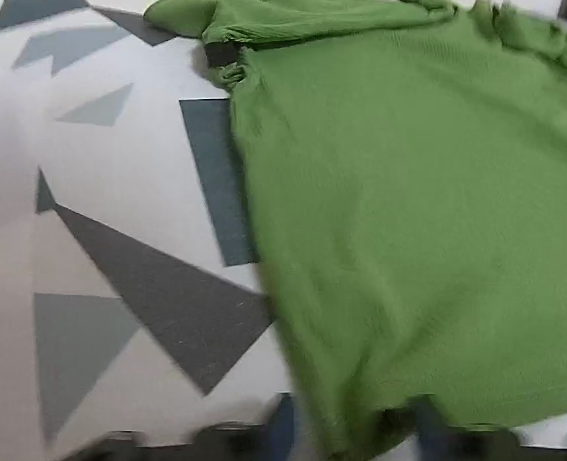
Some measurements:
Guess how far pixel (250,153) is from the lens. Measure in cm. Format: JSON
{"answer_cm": 27.0}
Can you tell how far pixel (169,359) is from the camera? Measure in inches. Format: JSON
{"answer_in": 7.2}
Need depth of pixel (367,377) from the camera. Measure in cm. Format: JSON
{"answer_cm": 18.1}
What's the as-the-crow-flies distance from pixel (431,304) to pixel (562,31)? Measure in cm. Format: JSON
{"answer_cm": 44.6}
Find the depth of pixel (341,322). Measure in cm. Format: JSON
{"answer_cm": 20.0}
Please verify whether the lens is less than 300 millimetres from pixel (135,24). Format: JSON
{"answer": false}
